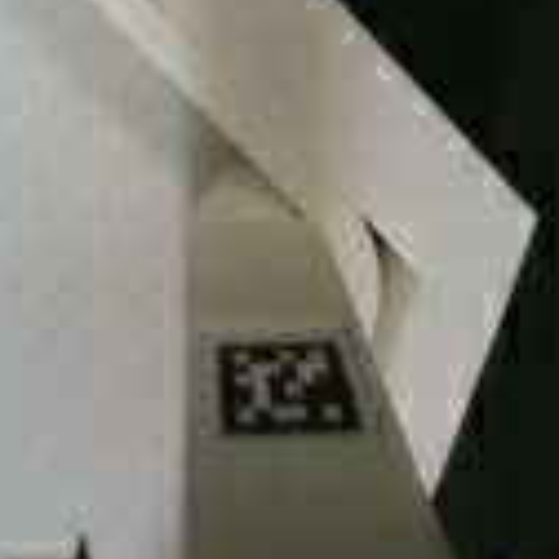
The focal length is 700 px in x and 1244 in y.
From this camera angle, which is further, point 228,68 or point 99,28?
point 99,28

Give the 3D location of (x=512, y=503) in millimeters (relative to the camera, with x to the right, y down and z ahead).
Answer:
(68, 37, 211)

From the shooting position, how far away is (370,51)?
156 millimetres

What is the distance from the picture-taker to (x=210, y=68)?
0.153m

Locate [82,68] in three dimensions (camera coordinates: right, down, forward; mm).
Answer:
(-50, -30, 175)

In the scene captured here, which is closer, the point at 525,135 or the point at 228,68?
the point at 228,68

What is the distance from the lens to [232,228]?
0.162 metres

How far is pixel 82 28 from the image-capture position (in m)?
0.174

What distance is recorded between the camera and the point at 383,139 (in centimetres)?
16.0

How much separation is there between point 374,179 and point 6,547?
11.7cm

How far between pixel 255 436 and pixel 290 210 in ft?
0.251

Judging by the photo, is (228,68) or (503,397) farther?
(503,397)

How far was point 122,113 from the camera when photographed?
7.02 inches

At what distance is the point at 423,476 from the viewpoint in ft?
0.579

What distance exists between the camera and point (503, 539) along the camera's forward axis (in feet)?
0.698

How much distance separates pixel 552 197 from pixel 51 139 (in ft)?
0.443

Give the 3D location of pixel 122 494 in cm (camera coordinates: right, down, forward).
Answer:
(-4.4, 3.4, 19.6)

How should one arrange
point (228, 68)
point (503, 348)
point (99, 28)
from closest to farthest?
point (228, 68) → point (99, 28) → point (503, 348)

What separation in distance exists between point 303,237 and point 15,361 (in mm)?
84

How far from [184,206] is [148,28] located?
3.9 centimetres

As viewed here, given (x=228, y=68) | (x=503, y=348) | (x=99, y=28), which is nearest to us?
(x=228, y=68)

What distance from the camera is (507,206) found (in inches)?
6.56
